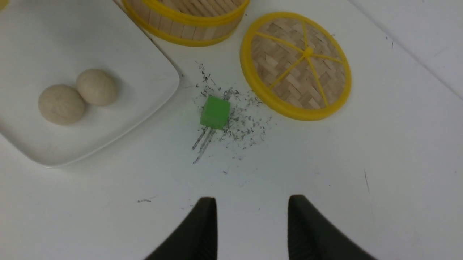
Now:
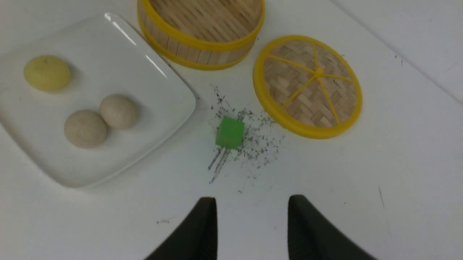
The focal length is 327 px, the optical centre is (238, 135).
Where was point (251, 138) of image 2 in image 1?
[237, 119]
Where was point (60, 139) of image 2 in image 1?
[35, 115]
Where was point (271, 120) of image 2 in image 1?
[258, 101]
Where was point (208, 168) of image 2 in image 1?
[192, 148]
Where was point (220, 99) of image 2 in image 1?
[205, 77]
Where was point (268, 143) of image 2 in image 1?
[255, 124]
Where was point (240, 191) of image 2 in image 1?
[224, 172]
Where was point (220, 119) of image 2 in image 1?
[205, 98]
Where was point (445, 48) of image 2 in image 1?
[436, 31]
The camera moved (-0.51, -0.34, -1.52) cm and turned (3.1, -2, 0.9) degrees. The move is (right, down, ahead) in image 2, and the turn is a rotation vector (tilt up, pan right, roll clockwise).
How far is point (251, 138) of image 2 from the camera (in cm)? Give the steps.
Same point in image 1: (237, 119)
Lens distortion: small
Without the rotation = (237, 119) rotated by (-3.1, 2, -0.9) degrees = (248, 137)
Parallax in x = 248 − 251 = -3 px, too small to triangulate
Depth by eye ≈ 55.5 cm
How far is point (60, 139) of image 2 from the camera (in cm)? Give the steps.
Same point in image 1: (35, 115)
Lens distortion: small
Without the rotation = (35, 115) rotated by (-3.1, 2, -0.9) degrees = (51, 136)
Parallax in x = 51 − 60 = -9 px, too small to triangulate
Depth by eye ≈ 45.6 cm
